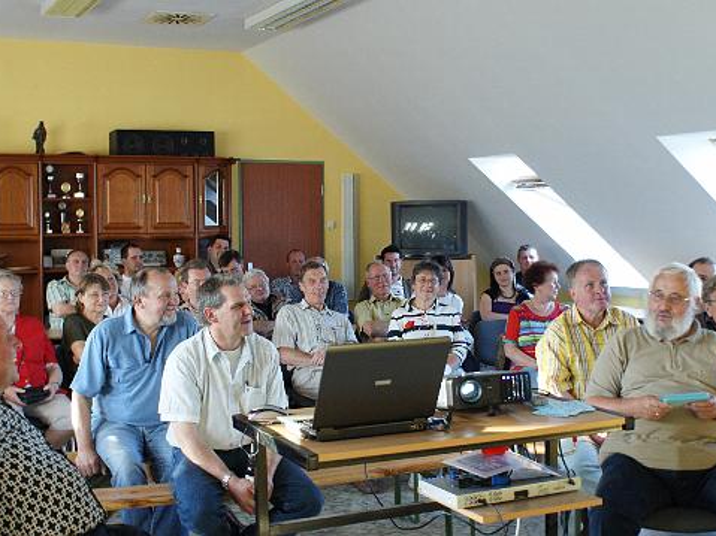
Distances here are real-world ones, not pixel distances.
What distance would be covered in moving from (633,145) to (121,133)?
4.66m

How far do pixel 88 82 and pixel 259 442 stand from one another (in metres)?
7.45

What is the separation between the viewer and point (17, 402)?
495 centimetres

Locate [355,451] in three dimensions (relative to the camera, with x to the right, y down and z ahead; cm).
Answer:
(-1, 50, 294)

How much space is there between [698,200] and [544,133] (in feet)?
4.05

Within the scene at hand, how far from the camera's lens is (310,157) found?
10.9 meters

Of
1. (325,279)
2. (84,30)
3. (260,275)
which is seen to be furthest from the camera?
(84,30)

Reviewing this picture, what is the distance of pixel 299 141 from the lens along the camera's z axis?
10868mm

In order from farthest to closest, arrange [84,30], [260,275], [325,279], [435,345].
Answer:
[84,30], [260,275], [325,279], [435,345]

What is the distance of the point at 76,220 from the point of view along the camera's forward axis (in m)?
9.64

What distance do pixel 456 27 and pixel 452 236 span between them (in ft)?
9.29

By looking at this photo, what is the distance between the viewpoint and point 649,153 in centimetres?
735

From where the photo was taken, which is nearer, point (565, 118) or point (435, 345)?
point (435, 345)

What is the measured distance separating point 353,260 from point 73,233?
9.51 ft

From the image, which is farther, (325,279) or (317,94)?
(317,94)

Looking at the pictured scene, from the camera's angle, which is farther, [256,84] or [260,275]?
[256,84]

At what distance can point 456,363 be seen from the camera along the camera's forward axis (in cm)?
581

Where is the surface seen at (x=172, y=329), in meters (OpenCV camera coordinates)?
(-0.79, 0.26, 4.60)

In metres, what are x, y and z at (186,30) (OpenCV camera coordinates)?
(-1.51, -2.09, 9.50)

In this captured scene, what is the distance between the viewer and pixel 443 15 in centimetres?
740

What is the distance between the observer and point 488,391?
137 inches

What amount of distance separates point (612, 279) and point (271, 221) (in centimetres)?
338

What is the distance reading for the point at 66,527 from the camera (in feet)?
9.33
